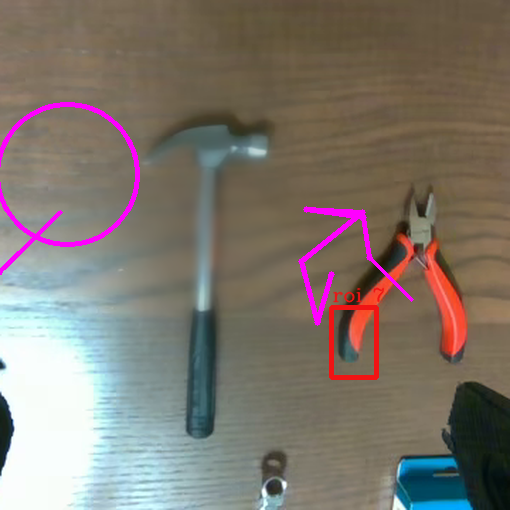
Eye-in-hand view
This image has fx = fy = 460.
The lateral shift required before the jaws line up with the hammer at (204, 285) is 0.5 inches left.
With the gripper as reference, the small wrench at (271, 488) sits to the right.
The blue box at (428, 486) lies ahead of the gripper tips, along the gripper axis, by 5.5 inches.
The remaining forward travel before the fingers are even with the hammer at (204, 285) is 6.4 inches.
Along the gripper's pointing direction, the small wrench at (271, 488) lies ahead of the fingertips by 5.4 inches.
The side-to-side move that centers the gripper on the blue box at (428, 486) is 5.3 inches right.
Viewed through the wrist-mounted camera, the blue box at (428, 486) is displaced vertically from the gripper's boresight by 7.7 inches down.
